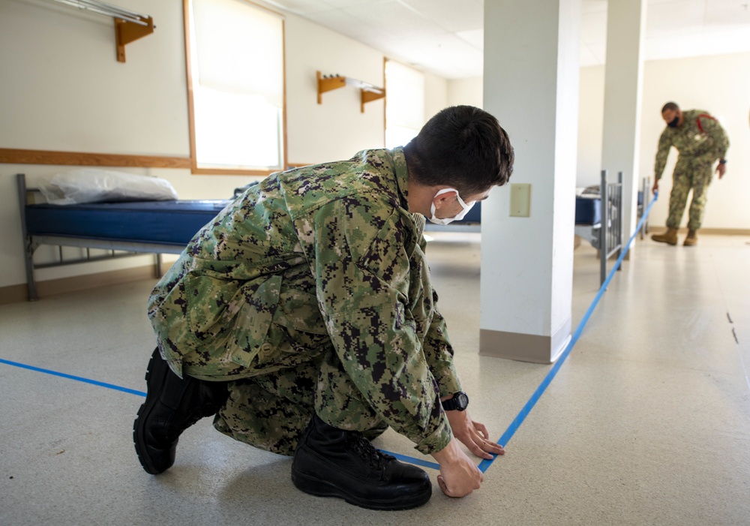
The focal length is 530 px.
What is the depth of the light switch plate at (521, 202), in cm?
193.8
